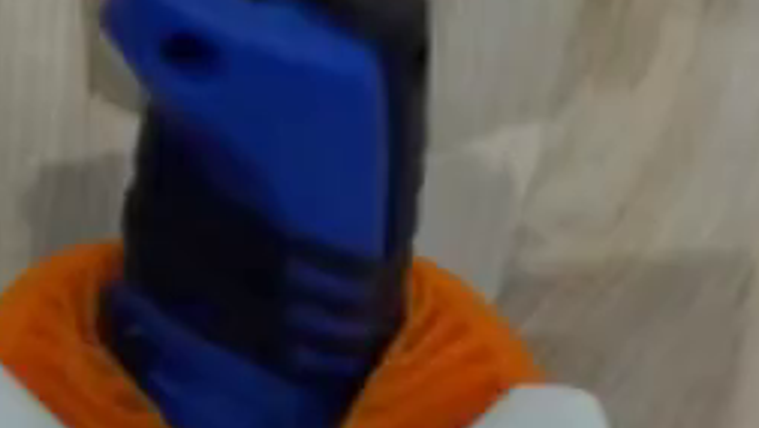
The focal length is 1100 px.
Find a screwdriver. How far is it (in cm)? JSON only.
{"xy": [266, 143], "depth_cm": 15.5}
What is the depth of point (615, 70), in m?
0.231
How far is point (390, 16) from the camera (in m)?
0.150
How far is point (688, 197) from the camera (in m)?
0.246
